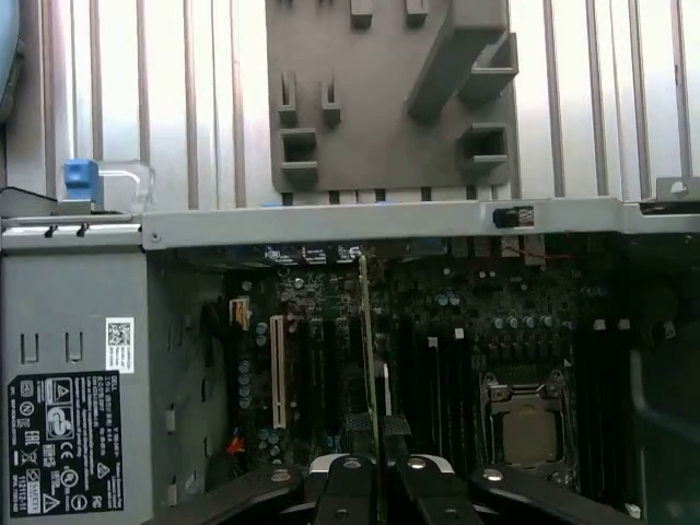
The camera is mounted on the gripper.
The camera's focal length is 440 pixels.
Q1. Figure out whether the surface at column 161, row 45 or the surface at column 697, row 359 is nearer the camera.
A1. the surface at column 697, row 359

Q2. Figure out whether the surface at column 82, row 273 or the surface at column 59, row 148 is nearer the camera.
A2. the surface at column 82, row 273

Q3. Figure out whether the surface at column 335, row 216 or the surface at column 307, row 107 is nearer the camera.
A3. the surface at column 335, row 216

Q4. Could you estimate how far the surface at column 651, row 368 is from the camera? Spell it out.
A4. thirty-four centimetres

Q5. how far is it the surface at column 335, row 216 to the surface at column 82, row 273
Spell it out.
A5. twelve centimetres

